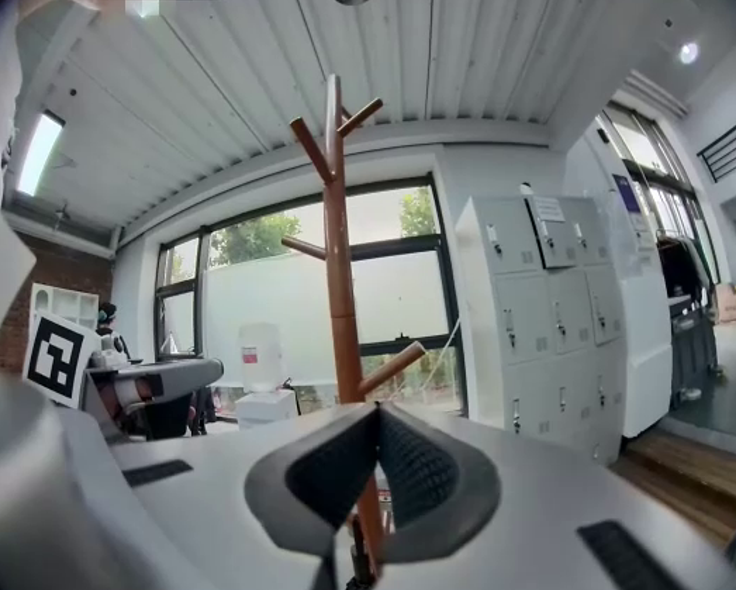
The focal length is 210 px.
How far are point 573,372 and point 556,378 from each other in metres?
0.119

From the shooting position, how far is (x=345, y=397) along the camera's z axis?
0.238 metres

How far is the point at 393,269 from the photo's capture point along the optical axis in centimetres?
176.5

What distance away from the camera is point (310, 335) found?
1812mm

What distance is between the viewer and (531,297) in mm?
887

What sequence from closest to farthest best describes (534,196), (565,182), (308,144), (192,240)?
(308,144) → (534,196) → (565,182) → (192,240)

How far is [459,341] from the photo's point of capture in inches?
62.12

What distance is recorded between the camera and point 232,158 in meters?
1.688

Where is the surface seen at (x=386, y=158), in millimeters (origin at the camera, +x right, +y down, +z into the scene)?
(143, -1169, 1623)

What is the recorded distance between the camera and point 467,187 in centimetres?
151.4

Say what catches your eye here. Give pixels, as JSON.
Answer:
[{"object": "umbrella", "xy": [358, 587]}]

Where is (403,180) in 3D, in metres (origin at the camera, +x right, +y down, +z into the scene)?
(0.331, -1.111, 1.892)

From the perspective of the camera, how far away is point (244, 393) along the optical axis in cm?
186.8

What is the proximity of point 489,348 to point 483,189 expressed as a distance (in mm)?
1301

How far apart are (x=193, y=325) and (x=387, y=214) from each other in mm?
2377

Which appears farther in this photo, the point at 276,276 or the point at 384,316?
the point at 276,276

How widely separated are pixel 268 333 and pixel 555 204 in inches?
75.16

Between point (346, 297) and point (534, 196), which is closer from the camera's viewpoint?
point (346, 297)
